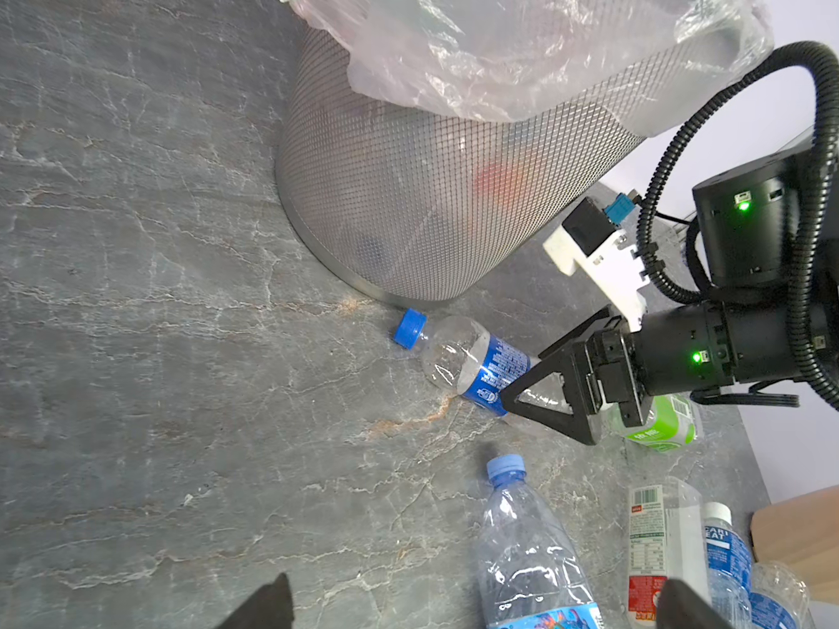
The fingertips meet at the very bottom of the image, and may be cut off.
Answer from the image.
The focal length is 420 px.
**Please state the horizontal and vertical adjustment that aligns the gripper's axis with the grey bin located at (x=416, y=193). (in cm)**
left 2.6 centimetres; up 6.0 centimetres

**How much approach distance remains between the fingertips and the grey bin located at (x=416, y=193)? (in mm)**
227 millimetres

